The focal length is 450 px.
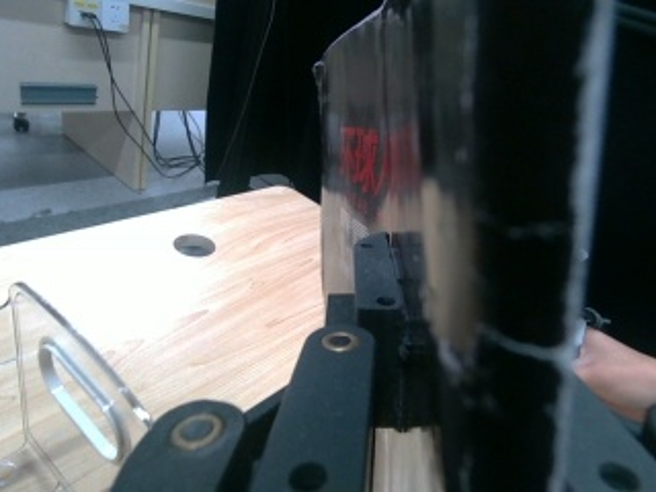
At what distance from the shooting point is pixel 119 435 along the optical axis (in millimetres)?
204

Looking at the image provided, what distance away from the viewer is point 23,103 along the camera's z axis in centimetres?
136.9

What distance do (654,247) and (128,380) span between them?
109.0cm

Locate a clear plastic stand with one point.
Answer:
(52,392)

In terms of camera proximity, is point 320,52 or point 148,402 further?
point 320,52

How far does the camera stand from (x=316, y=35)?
155.5 centimetres

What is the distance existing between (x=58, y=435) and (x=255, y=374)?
164mm

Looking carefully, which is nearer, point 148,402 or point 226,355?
point 148,402

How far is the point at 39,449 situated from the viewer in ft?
0.988

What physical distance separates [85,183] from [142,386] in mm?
1622

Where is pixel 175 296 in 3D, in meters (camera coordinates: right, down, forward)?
(-0.157, 0.052, 0.472)

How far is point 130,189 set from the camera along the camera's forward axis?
179.9 centimetres

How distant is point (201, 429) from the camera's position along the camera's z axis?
2.36 inches

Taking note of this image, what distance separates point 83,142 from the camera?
76.56 inches

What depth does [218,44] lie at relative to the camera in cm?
145.0

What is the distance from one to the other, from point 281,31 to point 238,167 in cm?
48.9

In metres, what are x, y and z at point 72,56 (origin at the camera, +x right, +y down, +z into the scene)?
(-0.773, -0.577, 1.393)
